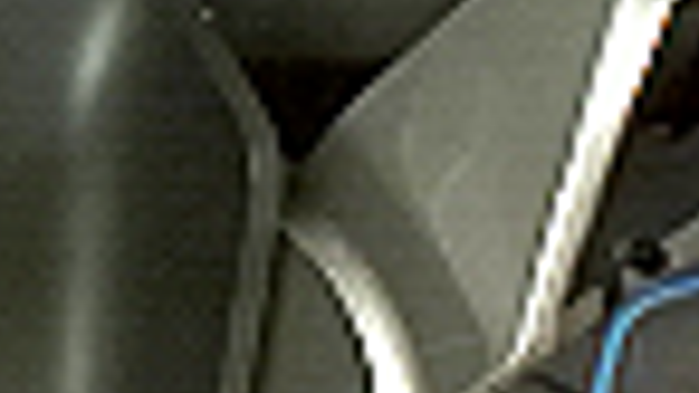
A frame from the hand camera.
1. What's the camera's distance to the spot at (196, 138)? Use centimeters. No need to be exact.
22 centimeters
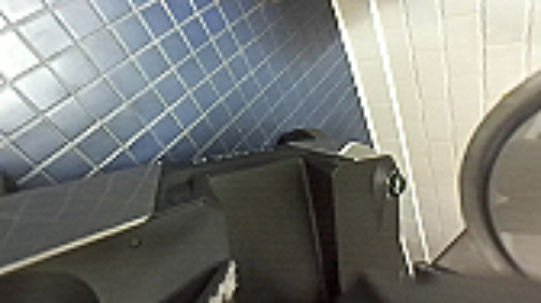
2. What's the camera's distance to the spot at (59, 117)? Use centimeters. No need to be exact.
41 centimeters
